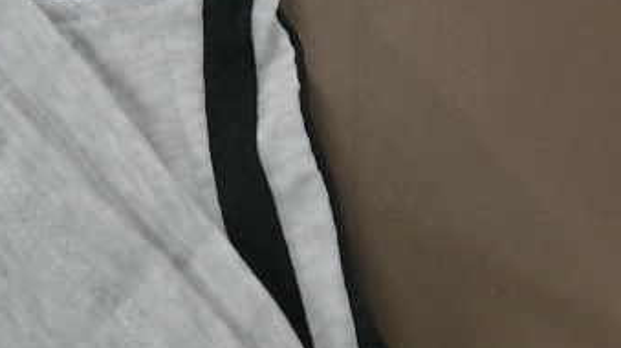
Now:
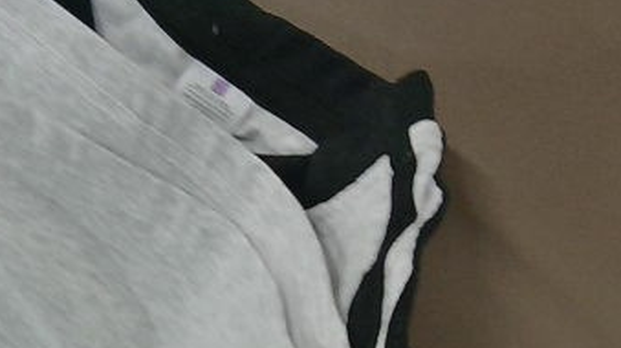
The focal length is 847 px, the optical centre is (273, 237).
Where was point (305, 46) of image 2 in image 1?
out of view
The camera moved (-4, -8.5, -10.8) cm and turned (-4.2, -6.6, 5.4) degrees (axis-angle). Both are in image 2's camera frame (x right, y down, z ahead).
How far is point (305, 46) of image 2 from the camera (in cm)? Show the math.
Same point in image 1: out of view, so can't triangulate
Depth ≈ 28.3 cm
